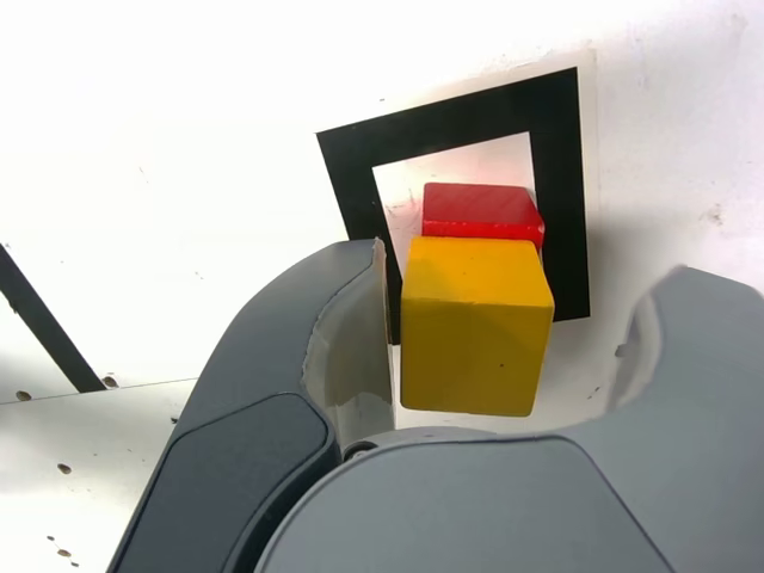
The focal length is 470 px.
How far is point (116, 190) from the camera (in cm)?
20.5
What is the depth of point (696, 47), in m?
0.154
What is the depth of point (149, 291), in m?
0.231
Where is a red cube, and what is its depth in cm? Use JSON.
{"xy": [460, 209], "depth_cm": 16.4}
